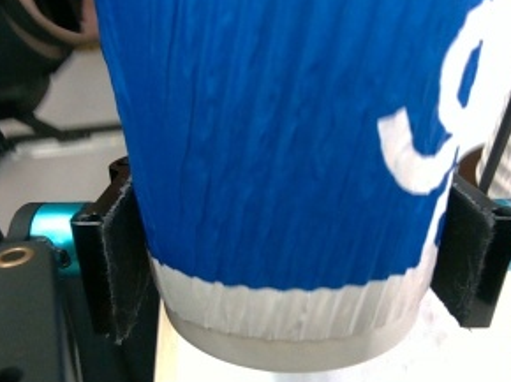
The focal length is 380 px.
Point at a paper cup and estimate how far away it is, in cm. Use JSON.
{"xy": [291, 87], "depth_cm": 5.4}
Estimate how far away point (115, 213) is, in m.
0.081
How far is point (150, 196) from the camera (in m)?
0.071
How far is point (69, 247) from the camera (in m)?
0.082
